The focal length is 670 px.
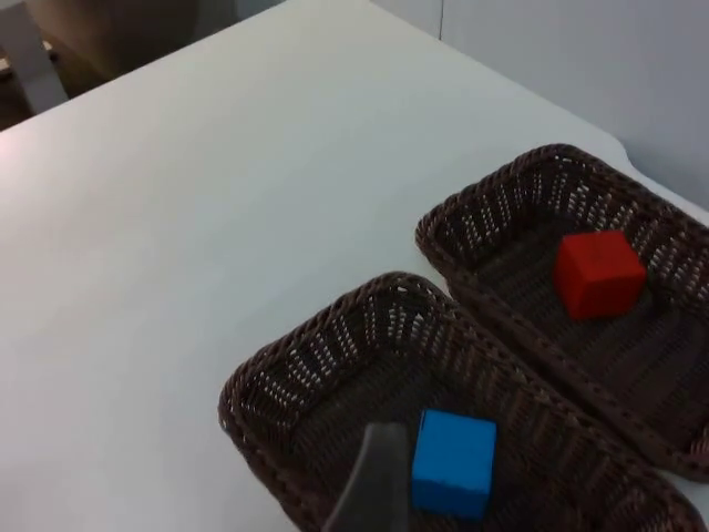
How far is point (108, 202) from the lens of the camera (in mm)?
694

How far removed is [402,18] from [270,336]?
0.516m

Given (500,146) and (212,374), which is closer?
(212,374)

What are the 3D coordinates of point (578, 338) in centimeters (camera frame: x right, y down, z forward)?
(18.3, 4.3, 54.9)

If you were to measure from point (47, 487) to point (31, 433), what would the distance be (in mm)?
50

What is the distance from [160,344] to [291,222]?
17.7cm

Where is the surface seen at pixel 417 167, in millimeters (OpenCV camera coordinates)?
(68, -124, 712)

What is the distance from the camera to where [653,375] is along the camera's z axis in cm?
52.6

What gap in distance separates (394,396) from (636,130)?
402 millimetres

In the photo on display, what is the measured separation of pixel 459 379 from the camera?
20.58 inches

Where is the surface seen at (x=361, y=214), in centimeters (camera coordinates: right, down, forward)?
(0.9, -7.1, 67.2)

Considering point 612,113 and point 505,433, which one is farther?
point 612,113

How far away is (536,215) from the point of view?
63.3cm

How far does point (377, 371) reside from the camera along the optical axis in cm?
54.0

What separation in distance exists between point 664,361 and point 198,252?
41.7 centimetres

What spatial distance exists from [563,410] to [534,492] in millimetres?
65

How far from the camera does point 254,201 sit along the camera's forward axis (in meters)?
0.689

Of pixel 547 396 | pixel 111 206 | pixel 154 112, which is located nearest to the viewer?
pixel 547 396

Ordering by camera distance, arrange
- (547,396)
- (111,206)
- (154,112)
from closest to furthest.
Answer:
(547,396)
(111,206)
(154,112)

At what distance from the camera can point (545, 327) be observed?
0.556 meters

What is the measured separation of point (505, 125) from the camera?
75.0 centimetres

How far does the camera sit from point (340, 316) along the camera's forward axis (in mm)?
516
